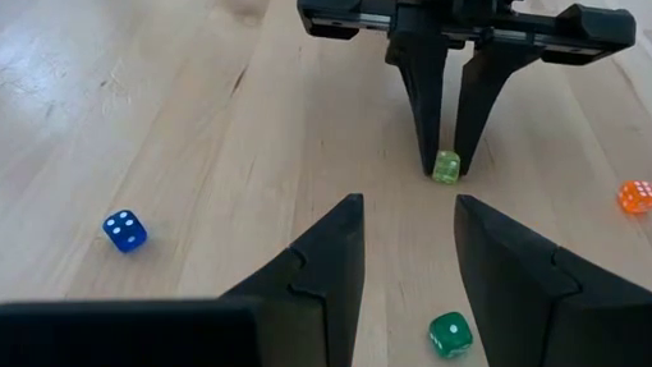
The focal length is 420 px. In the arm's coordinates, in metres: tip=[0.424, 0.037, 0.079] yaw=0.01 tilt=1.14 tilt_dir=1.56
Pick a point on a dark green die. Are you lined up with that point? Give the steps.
Dark green die: at (449, 331)
Spot straight below the gripper: (389, 343)
Offset right in the image: about 0.024 m
Offset up in the image: about 0.002 m
Image right, in the arm's axes = (cos(yaw), sin(yaw)) = (cos(0.01), sin(0.01)) = (1.000, 0.010)
Image up, in the arm's axes = (-sin(yaw), cos(yaw)) = (-0.010, 1.000)
Move = offset right * image right + offset up * image up = 0.024 * (1.000, 0.010) + 0.002 * (-0.010, 1.000) = (0.024, 0.002) m
New position = tip + move = (0.424, 0.037) + (0.024, 0.002) = (0.448, 0.039) m
Distance to move = sqrt(0.024^2 + 0.002^2) = 0.024 m
Lined up (within 0.02 m)? 0.024 >= 0.02, so no
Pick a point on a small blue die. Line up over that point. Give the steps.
Small blue die: at (125, 232)
Spot straight below the gripper: (389, 343)
Offset right in the image: about -0.124 m
Offset up in the image: about 0.041 m
Image right, in the arm's axes = (cos(yaw), sin(yaw)) = (cos(0.01), sin(0.01)) = (1.000, 0.010)
Image up, in the arm's axes = (-sin(yaw), cos(yaw)) = (-0.010, 1.000)
Move = offset right * image right + offset up * image up = -0.124 * (1.000, 0.010) + 0.041 * (-0.010, 1.000) = (-0.124, 0.040) m
New position = tip + move = (0.424, 0.037) + (-0.124, 0.040) = (0.300, 0.077) m
Distance to move = sqrt((-0.124)^2 + 0.040^2) = 0.130 m
Already lined up (within 0.02 m)? 0.130 >= 0.02, so no
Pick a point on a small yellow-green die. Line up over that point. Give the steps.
Small yellow-green die: at (446, 165)
Spot straight below the gripper: (389, 343)
Offset right in the image: about 0.032 m
Offset up in the image: about 0.091 m
Image right, in the arm's axes = (cos(yaw), sin(yaw)) = (cos(0.01), sin(0.01)) = (1.000, 0.010)
Image up, in the arm's axes = (-sin(yaw), cos(yaw)) = (-0.010, 1.000)
Move = offset right * image right + offset up * image up = 0.032 * (1.000, 0.010) + 0.091 * (-0.010, 1.000) = (0.031, 0.091) m
New position = tip + move = (0.424, 0.037) + (0.031, 0.091) = (0.455, 0.128) m
Distance to move = sqrt(0.031^2 + 0.091^2) = 0.096 m
Already lined up (within 0.02 m)? 0.096 >= 0.02, so no
